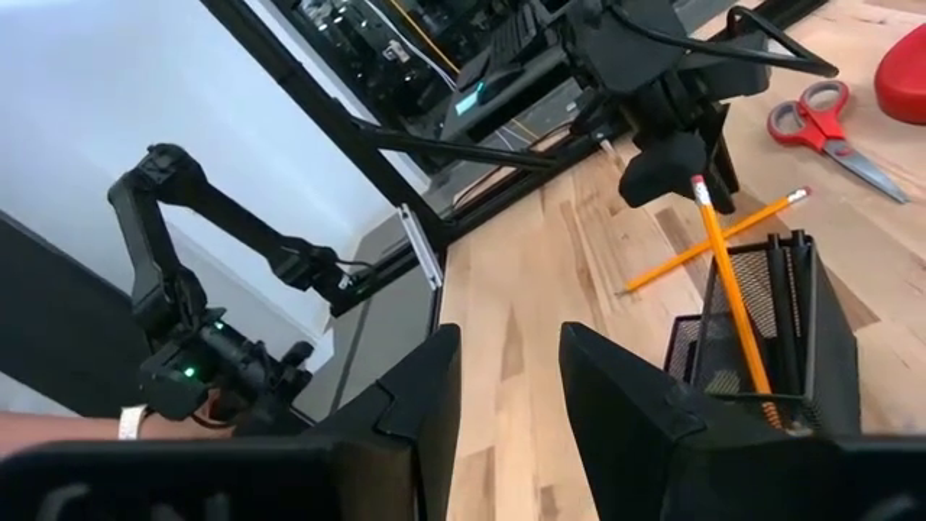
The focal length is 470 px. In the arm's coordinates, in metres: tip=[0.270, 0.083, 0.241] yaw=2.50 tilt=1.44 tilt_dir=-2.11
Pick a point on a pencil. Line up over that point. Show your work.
Pencil: pixel (702, 196)
Where the gripper would land: below the image
Gap right in the image ≈ 0.080 m
Gap up in the image ≈ 0.187 m
Image right, in the arm's axes = (cos(yaw), sin(yaw)) = (cos(2.50), sin(2.50)) = (-0.801, 0.598)
Image up, in the arm's axes = (-sin(yaw), cos(yaw)) = (-0.598, -0.801)
Move = gap right × image right + gap up × image up = 0.080 × (-0.801, 0.598) + 0.187 × (-0.598, -0.801) = (-0.176, -0.102) m
Goal = tip + move = (0.270, 0.083) + (-0.176, -0.102) = (0.094, -0.019) m
Distance to move = √((-0.176)² + (-0.102)²) = 0.203 m
Lined up to begin with (within 0.02 m)? 0.203 ≥ 0.02, so no
